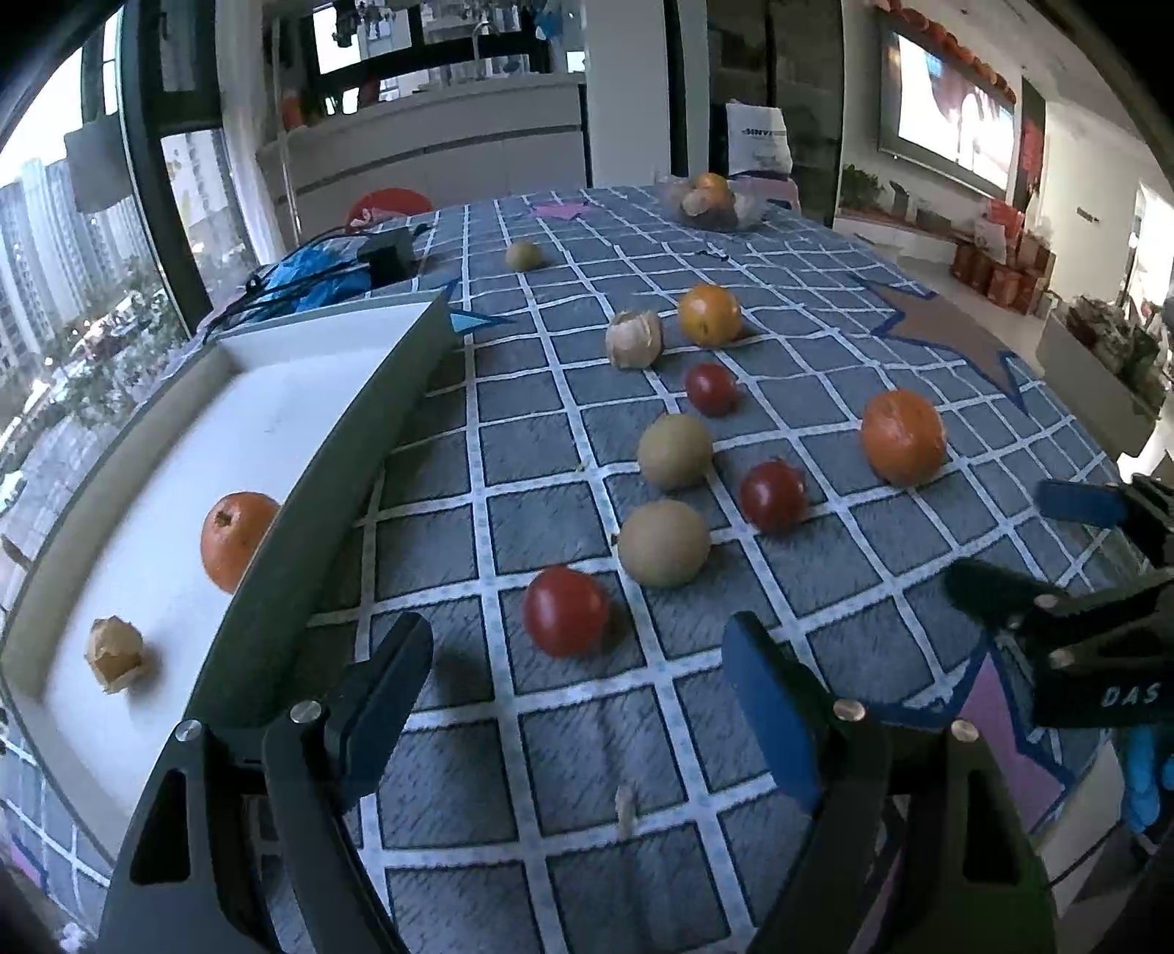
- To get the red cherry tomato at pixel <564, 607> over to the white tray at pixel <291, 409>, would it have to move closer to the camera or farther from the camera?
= farther
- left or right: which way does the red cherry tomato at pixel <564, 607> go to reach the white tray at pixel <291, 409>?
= left
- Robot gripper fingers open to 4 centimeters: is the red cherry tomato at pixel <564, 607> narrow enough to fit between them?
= yep
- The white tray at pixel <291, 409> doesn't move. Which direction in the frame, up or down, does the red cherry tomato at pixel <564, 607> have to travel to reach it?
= up
